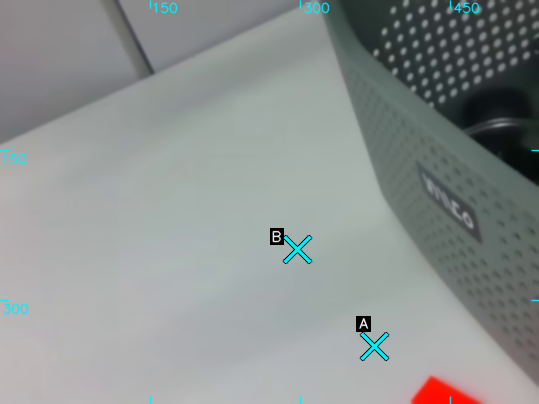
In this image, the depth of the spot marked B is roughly 513 millimeters.
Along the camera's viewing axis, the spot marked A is 429 millimeters out.
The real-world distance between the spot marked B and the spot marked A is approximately 107 millimeters.
